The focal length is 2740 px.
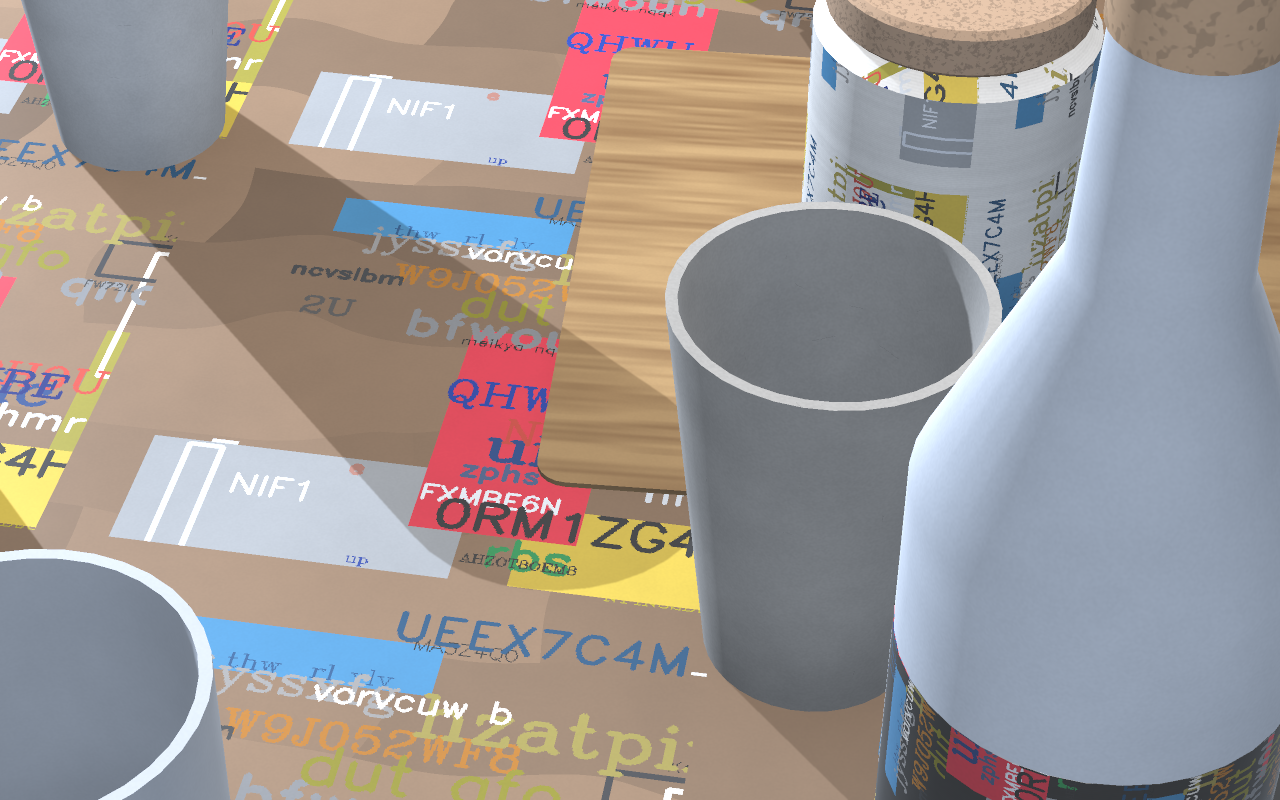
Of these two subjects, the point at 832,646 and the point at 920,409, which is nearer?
the point at 920,409

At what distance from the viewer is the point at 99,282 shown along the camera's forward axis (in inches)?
32.78

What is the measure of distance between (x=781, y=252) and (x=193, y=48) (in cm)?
25.5

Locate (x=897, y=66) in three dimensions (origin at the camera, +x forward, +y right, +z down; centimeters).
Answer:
(75.6, 7.1, -9.2)

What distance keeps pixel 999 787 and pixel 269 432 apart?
1.115ft

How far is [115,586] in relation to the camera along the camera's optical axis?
0.604m

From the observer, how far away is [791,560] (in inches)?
25.94

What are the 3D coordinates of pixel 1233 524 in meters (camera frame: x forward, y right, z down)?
(0.457, 0.099, 0.021)

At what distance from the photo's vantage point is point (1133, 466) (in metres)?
0.451

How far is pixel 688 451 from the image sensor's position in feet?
2.177

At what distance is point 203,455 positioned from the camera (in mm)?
773

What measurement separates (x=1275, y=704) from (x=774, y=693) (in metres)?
0.226

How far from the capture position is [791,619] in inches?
26.57

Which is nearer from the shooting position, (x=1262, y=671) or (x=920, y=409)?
(x=1262, y=671)

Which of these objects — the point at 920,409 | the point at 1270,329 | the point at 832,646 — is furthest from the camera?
the point at 832,646

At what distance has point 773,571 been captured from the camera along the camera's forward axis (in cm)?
66.4

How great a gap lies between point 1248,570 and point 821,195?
355 millimetres

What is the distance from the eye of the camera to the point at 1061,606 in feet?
1.514

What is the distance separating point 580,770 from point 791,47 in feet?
1.105

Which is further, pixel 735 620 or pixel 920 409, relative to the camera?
pixel 735 620

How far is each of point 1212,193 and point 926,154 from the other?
338 mm

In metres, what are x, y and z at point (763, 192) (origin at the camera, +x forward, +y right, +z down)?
(0.869, 0.039, -0.066)

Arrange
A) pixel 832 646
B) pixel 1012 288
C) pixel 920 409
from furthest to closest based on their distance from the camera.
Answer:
pixel 1012 288 > pixel 832 646 > pixel 920 409
